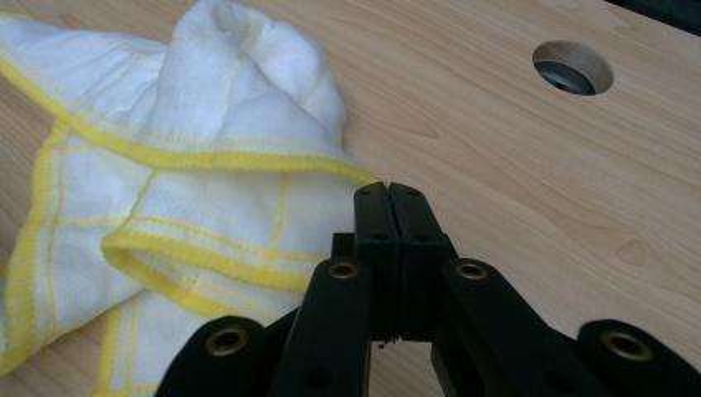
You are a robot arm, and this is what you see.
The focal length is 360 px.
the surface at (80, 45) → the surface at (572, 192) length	0.256 m
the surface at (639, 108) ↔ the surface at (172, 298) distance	0.260 m
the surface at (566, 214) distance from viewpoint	0.173 m
